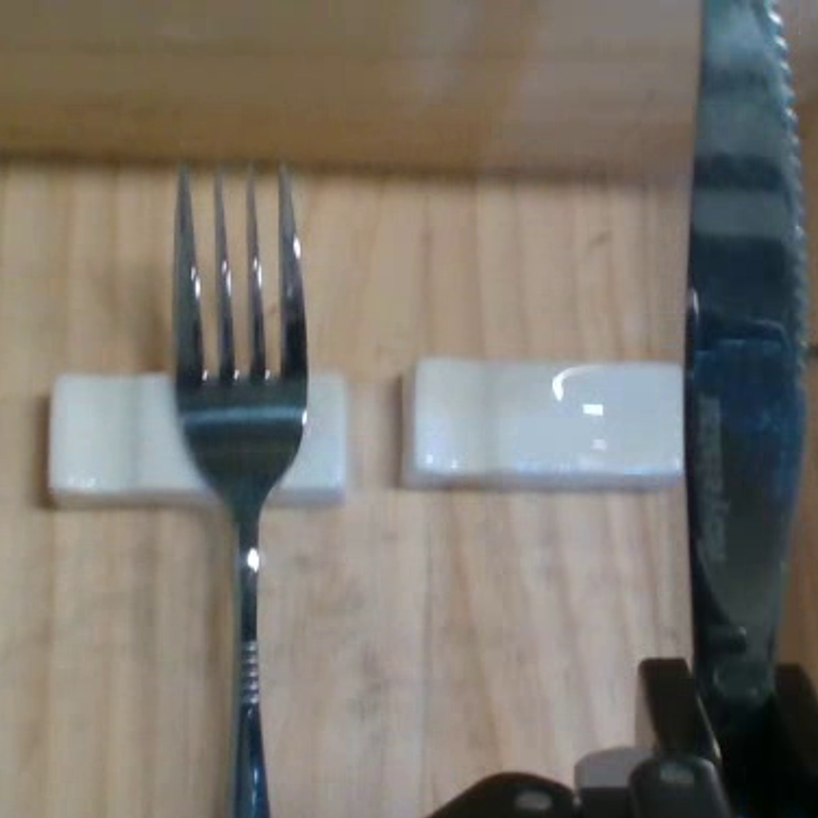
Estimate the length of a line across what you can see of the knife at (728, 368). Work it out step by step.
Actual size ~ 1.5 cm
Endpoints: (686, 368), (803, 368)
Apparent size = 803 - 686 = 117 px
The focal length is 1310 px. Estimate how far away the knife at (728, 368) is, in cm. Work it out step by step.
Depth = focal length * actual size / apparent size = 1310 * 1.5 / 117 = 16.8 cm
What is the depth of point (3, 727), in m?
0.335
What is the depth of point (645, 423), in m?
0.356
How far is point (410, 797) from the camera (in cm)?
34.4
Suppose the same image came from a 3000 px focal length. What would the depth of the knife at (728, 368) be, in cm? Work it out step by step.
Depth = focal length * actual size / apparent size = 3000 * 1.5 / 117 = 38.5 cm
